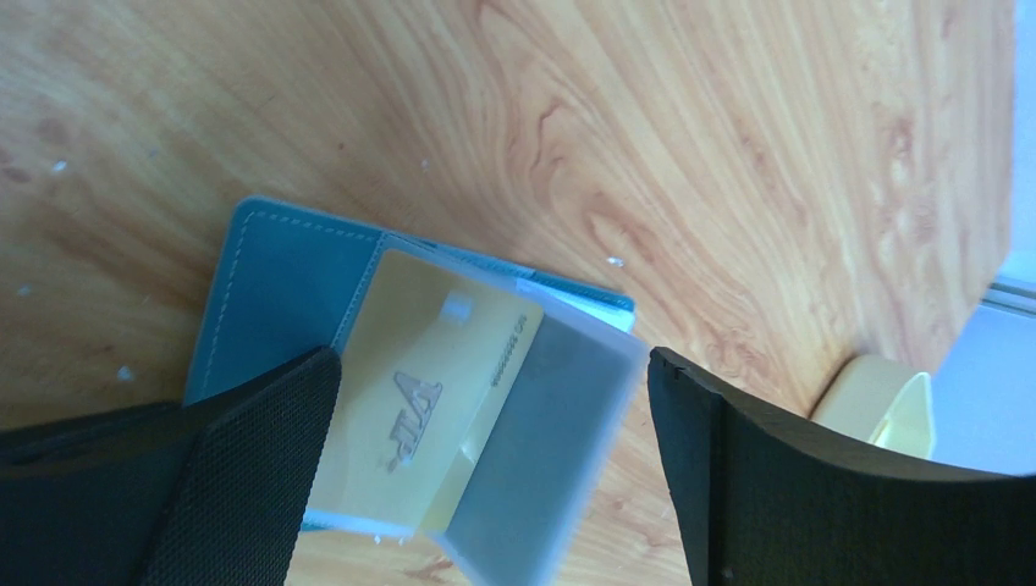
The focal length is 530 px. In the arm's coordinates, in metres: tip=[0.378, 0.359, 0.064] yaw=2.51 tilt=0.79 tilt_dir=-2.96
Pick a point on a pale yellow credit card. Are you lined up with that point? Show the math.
Pale yellow credit card: at (444, 330)
Where the gripper would land if lowered vertically: (453, 332)
Gap right in the image ~ -0.002 m
Gap up in the image ~ 0.001 m
Image right, in the arm's axes = (cos(yaw), sin(yaw)) = (cos(2.51), sin(2.51)) = (-0.807, 0.590)
Image up, in the arm's axes = (-sin(yaw), cos(yaw)) = (-0.590, -0.807)
Move = gap right * image right + gap up * image up = -0.002 * (-0.807, 0.590) + 0.001 * (-0.590, -0.807) = (0.001, -0.002) m
Goal = tip + move = (0.378, 0.359) + (0.001, -0.002) = (0.379, 0.357) m
Length of the move = sqrt(0.001**2 + (-0.002)**2) = 0.002 m
Lined up (within 0.02 m)? 0.002 < 0.02, so yes
